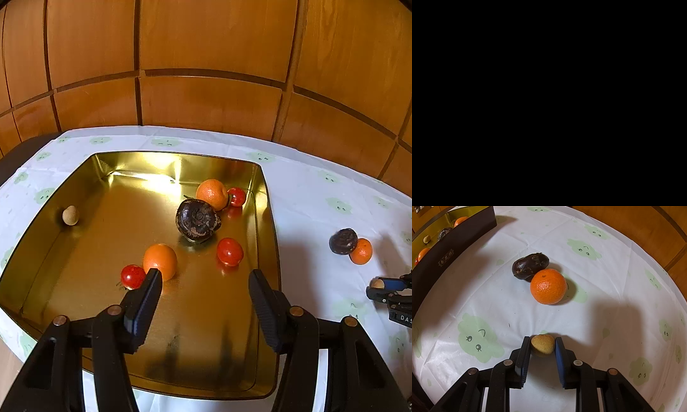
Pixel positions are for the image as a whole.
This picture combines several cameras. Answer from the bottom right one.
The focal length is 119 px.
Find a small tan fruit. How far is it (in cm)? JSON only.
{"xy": [543, 344], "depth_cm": 10.7}
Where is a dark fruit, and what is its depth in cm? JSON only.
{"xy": [529, 266], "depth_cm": 12.3}
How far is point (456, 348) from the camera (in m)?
0.11
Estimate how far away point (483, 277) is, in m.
0.15
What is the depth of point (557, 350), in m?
0.10
